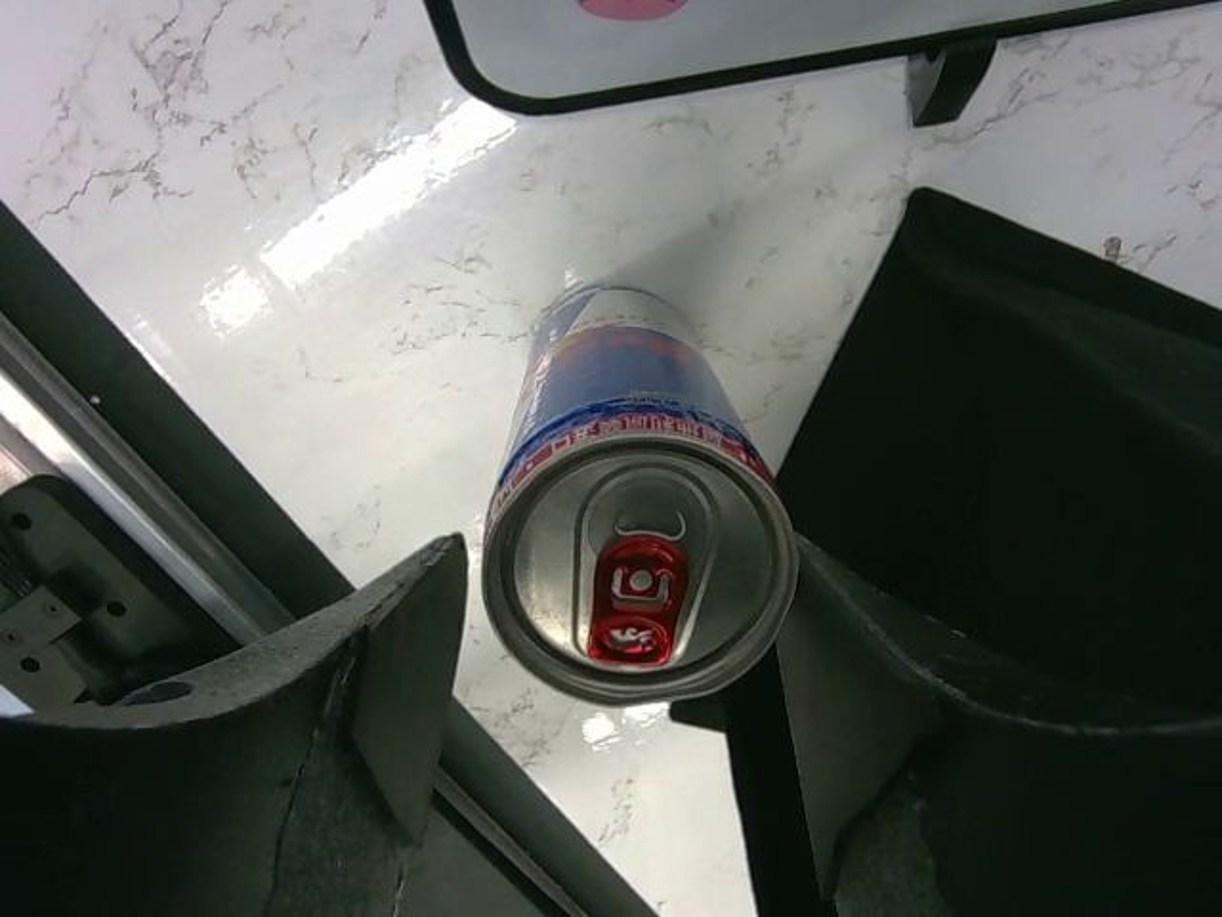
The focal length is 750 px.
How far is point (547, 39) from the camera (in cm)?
17.3
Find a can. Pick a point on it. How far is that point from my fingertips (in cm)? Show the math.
Where the fingertips would meet: at (613, 555), depth ≈ 14.9 cm
Can: at (642, 553), depth ≈ 11.7 cm
Forward = object depth - fingertip depth = 11.7 - 14.9 = -3.2 cm
Right of the fingertips ≈ 0.5 cm
Down from the fingertips ≈ -0.4 cm
Total distance = √(forward² + right² + down²) = √((-3.2)² + 0.5² + (-0.4)²) = 3.3 cm
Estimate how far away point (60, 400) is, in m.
0.24
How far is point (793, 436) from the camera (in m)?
0.26
